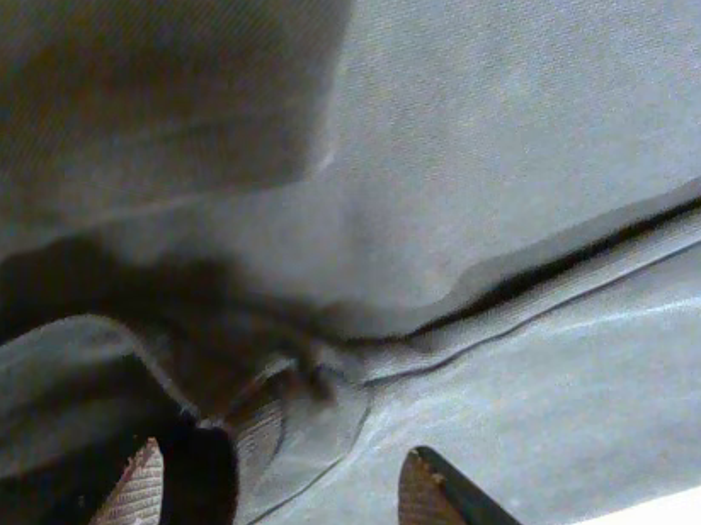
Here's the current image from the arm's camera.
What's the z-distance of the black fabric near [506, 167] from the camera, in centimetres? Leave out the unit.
15.1
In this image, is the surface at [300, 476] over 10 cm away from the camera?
yes
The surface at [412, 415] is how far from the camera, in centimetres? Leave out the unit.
18.0
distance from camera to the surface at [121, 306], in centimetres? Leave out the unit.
14.3
